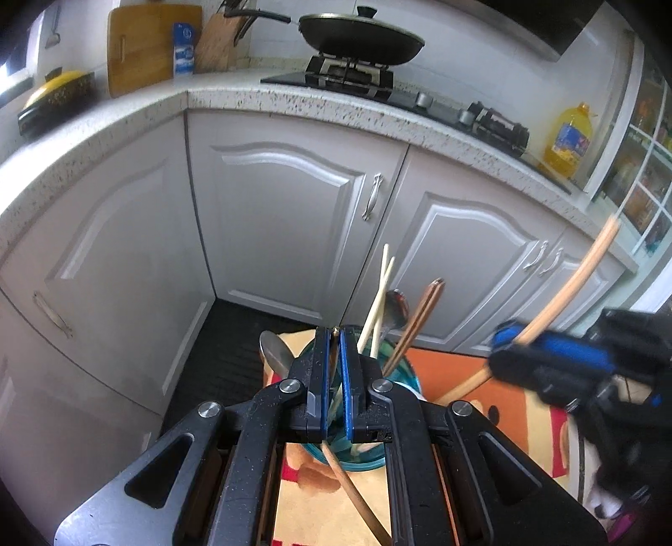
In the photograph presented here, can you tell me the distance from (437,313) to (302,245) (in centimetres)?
44.4

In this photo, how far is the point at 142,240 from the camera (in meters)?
0.405

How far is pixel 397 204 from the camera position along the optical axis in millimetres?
495

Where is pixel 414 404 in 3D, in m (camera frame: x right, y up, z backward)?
(0.025, -0.039, -0.068)

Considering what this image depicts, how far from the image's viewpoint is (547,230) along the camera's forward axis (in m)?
0.444

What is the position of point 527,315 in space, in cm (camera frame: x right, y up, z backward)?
(64.9, -13.5, -67.5)

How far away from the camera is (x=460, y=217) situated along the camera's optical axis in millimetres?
484

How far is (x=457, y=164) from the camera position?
40.0cm

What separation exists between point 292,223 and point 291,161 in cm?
15.4

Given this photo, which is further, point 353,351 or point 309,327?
point 309,327

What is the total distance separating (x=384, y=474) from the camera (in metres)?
0.246

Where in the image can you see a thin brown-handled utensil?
(334, 342)

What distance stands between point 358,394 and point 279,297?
749 millimetres

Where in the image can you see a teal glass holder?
(403, 371)

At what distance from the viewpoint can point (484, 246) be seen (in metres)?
0.522

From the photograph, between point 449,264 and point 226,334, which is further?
point 226,334

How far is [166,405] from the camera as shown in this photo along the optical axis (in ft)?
1.914

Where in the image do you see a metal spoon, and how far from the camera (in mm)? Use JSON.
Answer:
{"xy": [396, 306], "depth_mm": 196}

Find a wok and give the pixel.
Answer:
(361, 38)

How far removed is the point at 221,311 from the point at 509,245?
3.008 ft

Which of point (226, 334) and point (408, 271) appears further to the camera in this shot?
point (226, 334)
